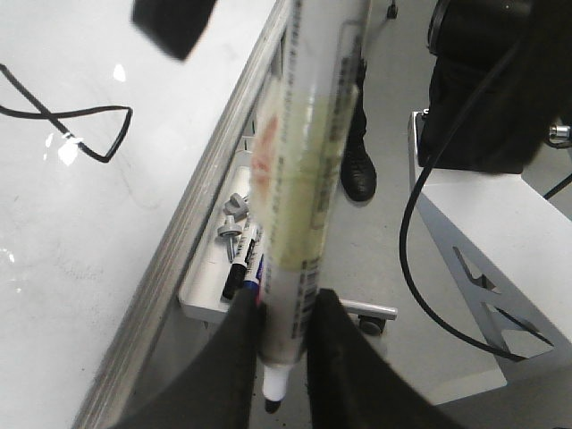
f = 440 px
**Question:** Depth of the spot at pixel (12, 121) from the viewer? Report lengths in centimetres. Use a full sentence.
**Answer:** Along the camera's viewing axis, the spot at pixel (12, 121) is 20.9 centimetres out.

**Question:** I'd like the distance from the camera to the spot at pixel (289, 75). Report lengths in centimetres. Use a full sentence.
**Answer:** The z-distance from the camera to the spot at pixel (289, 75) is 8.7 centimetres.

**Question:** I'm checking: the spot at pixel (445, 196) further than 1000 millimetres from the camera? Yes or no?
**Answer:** no

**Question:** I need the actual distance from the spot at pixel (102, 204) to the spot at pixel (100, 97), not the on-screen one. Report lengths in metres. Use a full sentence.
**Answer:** distance from the spot at pixel (102, 204) to the spot at pixel (100, 97) is roughly 0.064 metres

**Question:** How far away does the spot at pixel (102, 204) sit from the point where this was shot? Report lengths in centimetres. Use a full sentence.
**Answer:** The z-distance from the camera to the spot at pixel (102, 204) is 22.8 centimetres.

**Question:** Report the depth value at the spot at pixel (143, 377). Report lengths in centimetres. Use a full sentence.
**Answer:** Along the camera's viewing axis, the spot at pixel (143, 377) is 21.2 centimetres out.

